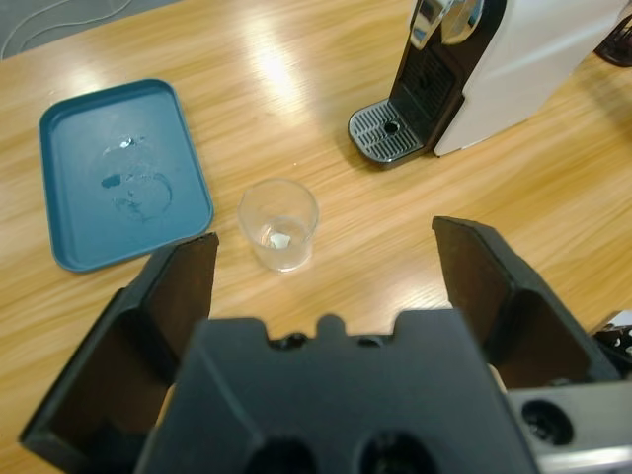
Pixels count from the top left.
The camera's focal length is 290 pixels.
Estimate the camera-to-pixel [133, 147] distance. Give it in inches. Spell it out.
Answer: Fourteen inches.
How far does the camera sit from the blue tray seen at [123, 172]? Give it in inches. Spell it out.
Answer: Fourteen inches.
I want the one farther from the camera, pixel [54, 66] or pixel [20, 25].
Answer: Pixel [20, 25].
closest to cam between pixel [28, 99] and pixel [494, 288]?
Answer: Pixel [494, 288].
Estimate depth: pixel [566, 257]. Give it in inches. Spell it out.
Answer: Fourteen inches.
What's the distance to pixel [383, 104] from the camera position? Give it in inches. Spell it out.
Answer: Fifteen inches.
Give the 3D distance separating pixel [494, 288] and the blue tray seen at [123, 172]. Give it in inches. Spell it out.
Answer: Sixteen inches.
